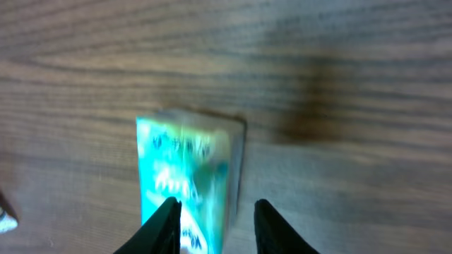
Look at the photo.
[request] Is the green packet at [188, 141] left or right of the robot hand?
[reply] left
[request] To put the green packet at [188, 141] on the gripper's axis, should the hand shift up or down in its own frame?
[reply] up
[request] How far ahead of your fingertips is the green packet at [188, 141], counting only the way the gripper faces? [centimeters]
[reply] approx. 2.1 centimeters
